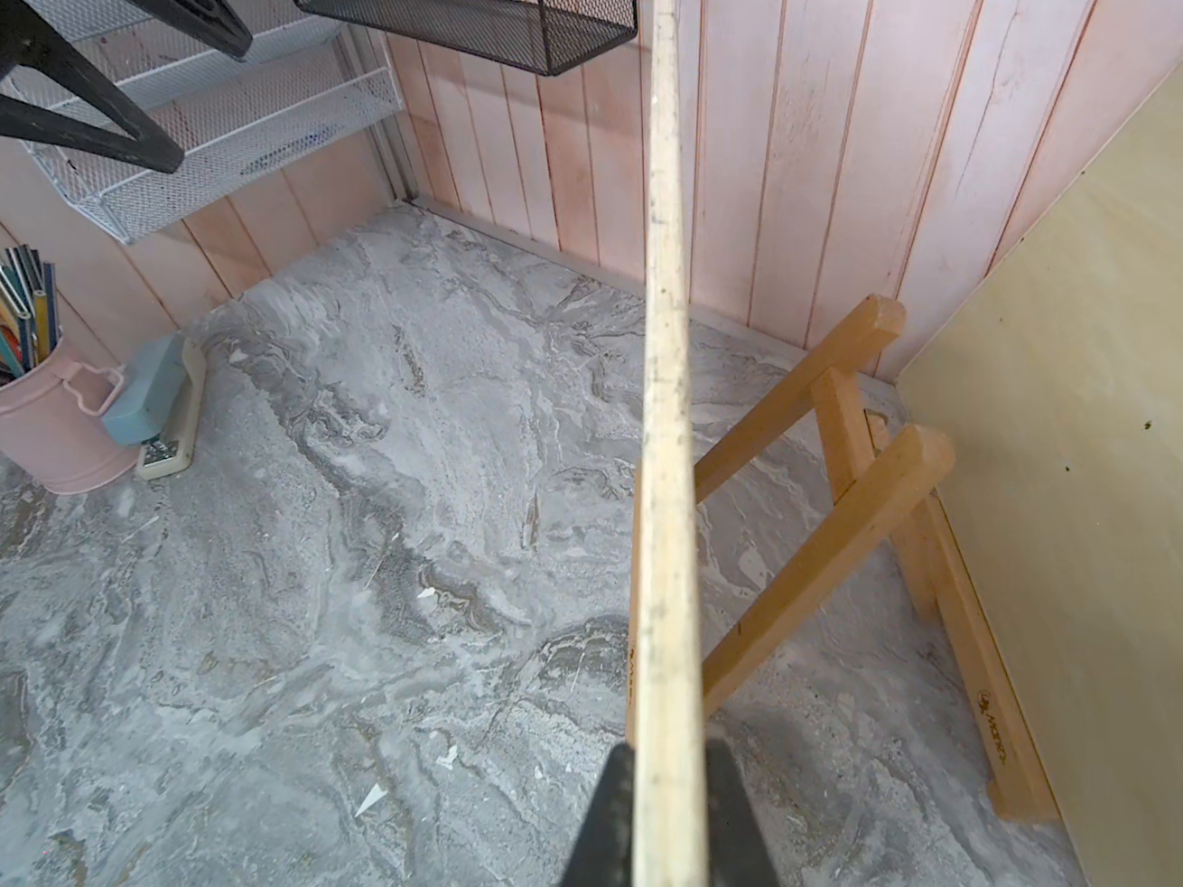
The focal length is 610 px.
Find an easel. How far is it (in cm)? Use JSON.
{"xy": [885, 475], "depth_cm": 23.7}
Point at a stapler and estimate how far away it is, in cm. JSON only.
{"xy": [157, 411], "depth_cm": 54.5}
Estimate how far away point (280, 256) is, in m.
0.784
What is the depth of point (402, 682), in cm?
42.9
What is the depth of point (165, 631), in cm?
45.9
